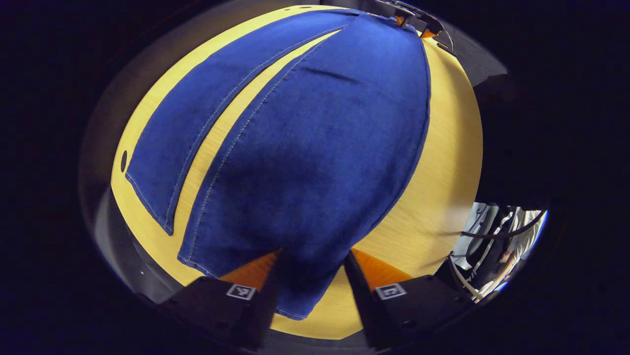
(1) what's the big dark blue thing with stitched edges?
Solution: pair of jeans
(2) Need depth of the point at (283, 145) from the camera.
Solution: From where the picture was taken, the point at (283, 145) is about 5.3 inches away.
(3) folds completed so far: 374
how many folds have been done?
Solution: 374 folds
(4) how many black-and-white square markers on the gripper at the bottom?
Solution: two
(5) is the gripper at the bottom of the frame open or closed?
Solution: It's open, with a gap between the two fingers.
(6) What depth does the camera see the blue denim jeans at (315, 148) at?
Solution: From the viewpoint of this photo, the blue denim jeans at (315, 148) are 5.3 inches away.
(7) Estimate how far from the lens the point at (434, 203) is.
Solution: In this image, the depth of the point at (434, 203) is roughly 5.3 inches.
(8) Does the point at (443, 233) sit beyond the 4 inches mark from the camera? Return a boolean.
Solution: true
